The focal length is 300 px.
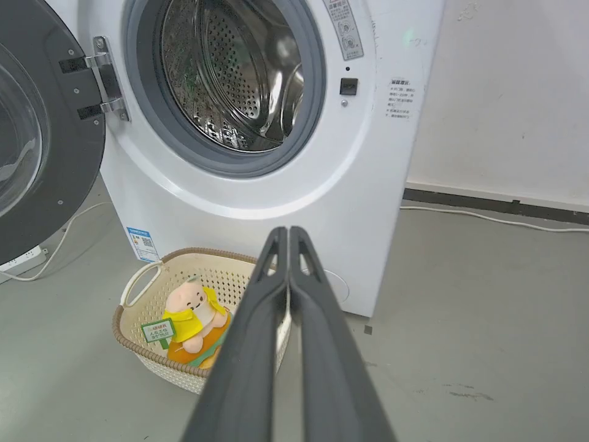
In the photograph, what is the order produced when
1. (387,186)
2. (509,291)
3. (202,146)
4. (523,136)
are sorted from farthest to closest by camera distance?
(523,136) > (509,291) > (202,146) > (387,186)

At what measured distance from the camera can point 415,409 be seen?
53.1cm

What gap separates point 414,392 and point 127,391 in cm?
53.3

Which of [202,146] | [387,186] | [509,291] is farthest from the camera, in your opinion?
[509,291]

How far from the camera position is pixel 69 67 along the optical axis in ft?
1.43

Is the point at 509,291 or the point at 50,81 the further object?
the point at 509,291

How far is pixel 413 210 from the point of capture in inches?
40.10

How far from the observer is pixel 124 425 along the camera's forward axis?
1.639ft

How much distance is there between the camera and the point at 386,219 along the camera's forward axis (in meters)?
0.49

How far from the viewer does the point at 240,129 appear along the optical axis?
2.757ft

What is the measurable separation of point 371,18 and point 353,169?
0.630 ft

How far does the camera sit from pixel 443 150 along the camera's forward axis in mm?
927

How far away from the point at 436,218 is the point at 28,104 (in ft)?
3.37

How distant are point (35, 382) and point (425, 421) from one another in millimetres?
735

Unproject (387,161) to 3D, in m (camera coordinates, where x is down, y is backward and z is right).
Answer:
(-0.085, -0.432, 0.131)

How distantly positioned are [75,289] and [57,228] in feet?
1.04

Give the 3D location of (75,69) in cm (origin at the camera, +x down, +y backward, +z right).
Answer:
(-24.1, -44.7, -34.6)

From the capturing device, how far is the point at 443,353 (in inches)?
24.19

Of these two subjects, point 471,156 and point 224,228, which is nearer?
point 224,228

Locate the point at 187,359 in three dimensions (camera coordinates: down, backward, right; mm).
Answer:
(250, -535, -195)

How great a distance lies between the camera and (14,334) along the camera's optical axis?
0.64 metres

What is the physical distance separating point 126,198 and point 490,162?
1.00 meters

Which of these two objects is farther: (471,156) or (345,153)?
(471,156)
